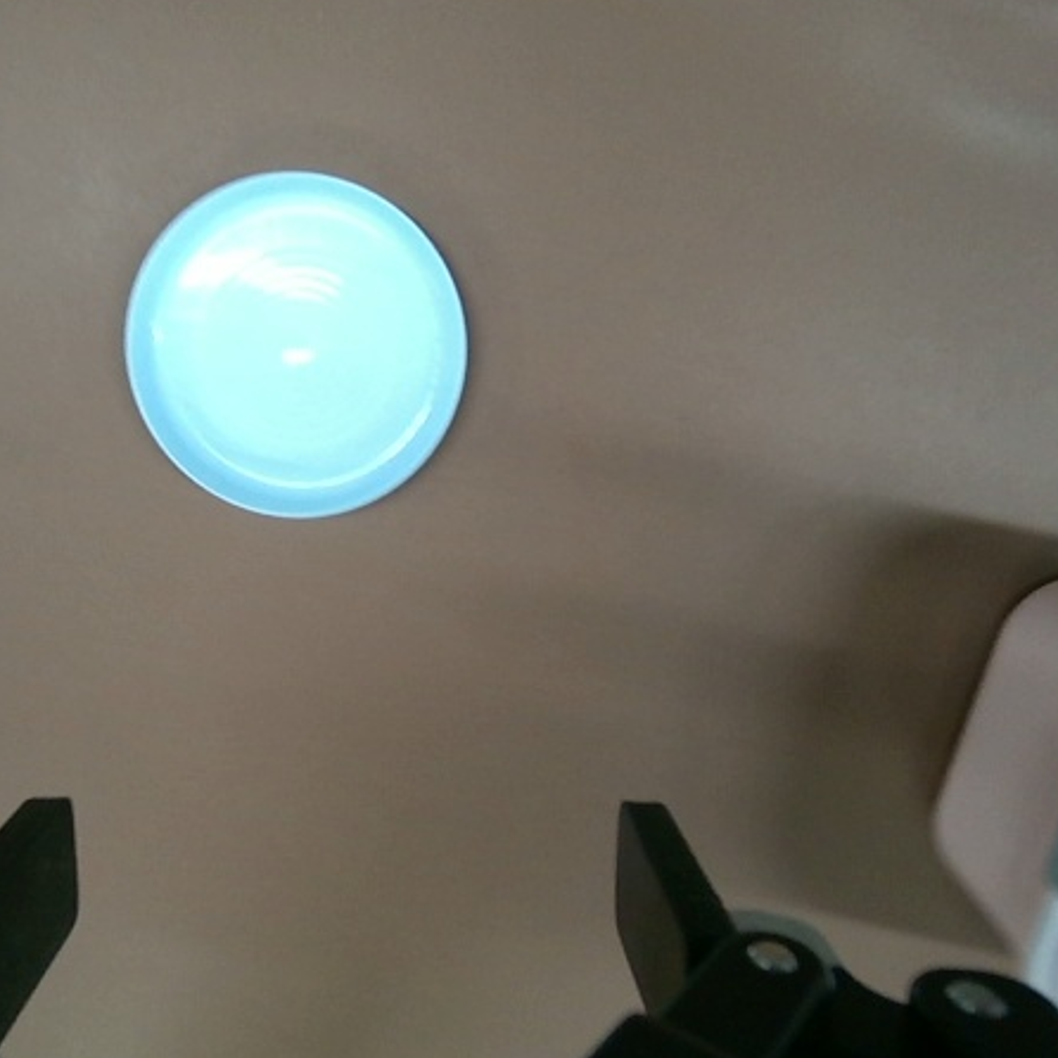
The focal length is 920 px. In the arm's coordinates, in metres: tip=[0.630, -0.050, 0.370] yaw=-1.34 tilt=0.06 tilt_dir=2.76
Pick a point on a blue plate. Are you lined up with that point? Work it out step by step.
Blue plate: at (292, 311)
Going straight down, the gripper lands at: (408, 525)
Error right in the image ~ -0.062 m
Error up in the image ~ 0.121 m
Image right, in the arm's axes = (cos(yaw), sin(yaw)) = (cos(-1.34), sin(-1.34)) = (0.229, -0.973)
Image up, in the arm's axes = (-sin(yaw), cos(yaw)) = (0.973, 0.229)
Move = error right * image right + error up * image up = -0.062 * (0.229, -0.973) + 0.121 * (0.973, 0.229) = (0.104, 0.088) m
Goal = tip + move = (0.630, -0.050) + (0.104, 0.088) = (0.734, 0.038) m
Distance to move = sqrt(0.104**2 + 0.088**2) = 0.136 m
Lined up (within 0.02 m)? 0.136 >= 0.02, so no
